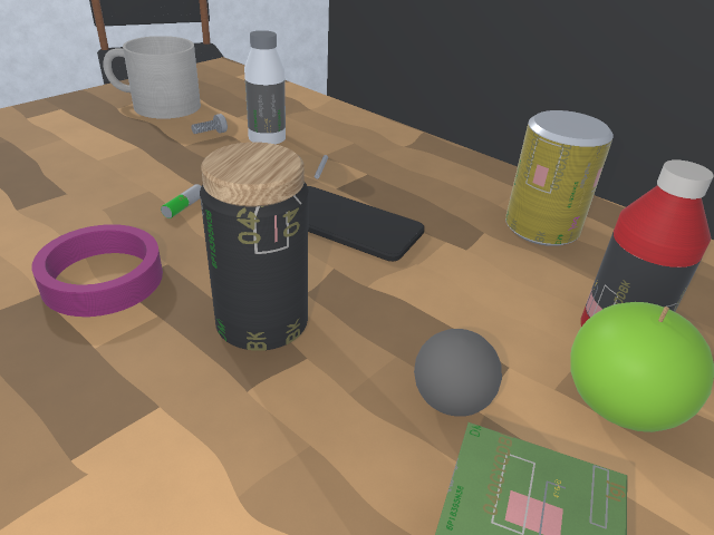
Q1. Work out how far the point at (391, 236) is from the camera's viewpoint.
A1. 538 mm

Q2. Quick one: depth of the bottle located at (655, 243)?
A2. 382 mm

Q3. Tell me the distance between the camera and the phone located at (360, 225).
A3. 551 mm

